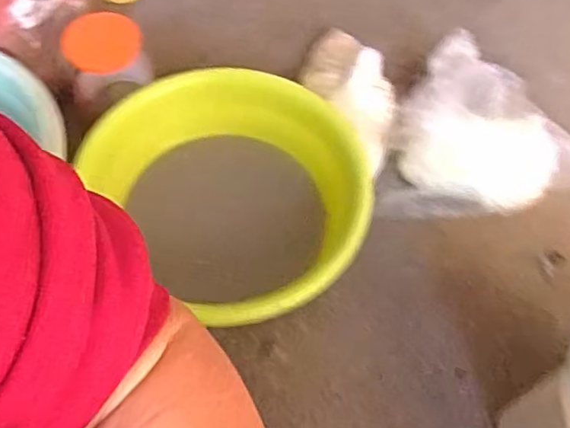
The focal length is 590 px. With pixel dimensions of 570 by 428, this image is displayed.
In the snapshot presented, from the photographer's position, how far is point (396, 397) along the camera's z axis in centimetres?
68.5

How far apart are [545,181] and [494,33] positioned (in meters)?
0.337

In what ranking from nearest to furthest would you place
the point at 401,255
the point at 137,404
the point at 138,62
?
1. the point at 137,404
2. the point at 401,255
3. the point at 138,62

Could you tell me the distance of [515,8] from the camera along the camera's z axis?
995 mm

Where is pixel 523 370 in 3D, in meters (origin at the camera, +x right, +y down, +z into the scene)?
(0.284, 0.186, 0.703)

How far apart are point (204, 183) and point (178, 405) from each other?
2.088 feet

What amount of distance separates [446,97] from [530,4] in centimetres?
35.9

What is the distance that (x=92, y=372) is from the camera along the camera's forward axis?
0.181m

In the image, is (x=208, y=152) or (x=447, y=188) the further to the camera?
(x=208, y=152)

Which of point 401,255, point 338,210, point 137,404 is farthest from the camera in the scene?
point 401,255

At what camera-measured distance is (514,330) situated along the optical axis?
2.399 feet

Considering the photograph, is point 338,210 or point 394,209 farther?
point 394,209

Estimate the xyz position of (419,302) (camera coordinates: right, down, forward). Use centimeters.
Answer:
(17.1, 11.3, 74.9)

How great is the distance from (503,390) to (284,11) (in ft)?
2.380

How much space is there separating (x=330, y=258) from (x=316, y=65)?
367mm

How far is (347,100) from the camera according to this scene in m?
0.862

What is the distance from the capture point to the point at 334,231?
2.159 feet

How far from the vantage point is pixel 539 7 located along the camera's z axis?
0.987m

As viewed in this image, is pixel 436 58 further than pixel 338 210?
Yes

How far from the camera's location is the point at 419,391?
69.2 centimetres

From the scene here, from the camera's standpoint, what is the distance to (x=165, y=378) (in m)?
0.207

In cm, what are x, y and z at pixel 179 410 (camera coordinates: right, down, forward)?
(-3.6, 6.8, 20.0)

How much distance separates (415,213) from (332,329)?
0.616ft
